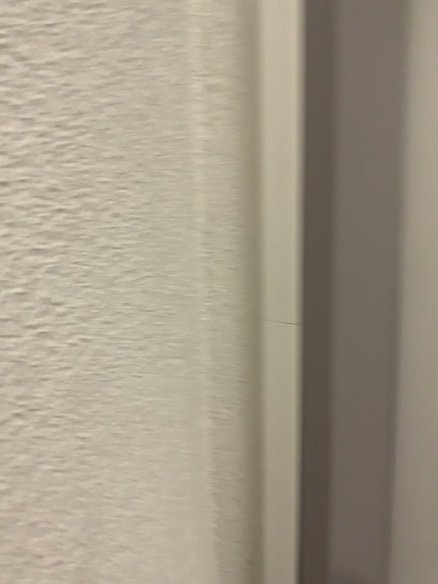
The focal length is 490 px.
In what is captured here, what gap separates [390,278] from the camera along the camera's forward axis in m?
0.49

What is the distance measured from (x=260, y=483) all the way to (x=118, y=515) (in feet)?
0.76

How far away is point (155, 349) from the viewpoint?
37 cm

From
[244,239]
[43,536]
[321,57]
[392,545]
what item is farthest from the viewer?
[392,545]

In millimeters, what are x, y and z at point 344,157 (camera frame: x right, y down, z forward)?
(122, -124, 471)

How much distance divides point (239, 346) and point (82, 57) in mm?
285

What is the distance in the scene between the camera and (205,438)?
18.1 inches

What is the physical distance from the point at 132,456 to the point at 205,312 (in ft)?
0.56

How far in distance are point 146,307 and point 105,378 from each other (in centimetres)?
8

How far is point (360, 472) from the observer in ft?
1.70

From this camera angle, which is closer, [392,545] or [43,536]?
[43,536]

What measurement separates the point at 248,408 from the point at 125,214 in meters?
0.25

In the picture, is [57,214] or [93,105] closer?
[57,214]

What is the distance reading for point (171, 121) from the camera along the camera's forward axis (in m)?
0.38

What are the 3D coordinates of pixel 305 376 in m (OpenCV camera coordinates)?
(0.08, 0.08, 0.42)

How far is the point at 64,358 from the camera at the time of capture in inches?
9.8

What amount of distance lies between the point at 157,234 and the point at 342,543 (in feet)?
1.33

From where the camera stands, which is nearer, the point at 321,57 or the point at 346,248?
the point at 321,57

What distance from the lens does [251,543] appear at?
0.51 metres

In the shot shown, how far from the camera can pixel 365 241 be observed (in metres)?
0.44

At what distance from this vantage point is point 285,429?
0.44m

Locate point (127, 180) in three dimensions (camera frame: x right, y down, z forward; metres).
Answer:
(-0.06, -0.07, 0.32)

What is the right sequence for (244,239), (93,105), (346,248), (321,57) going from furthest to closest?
(346,248), (244,239), (321,57), (93,105)
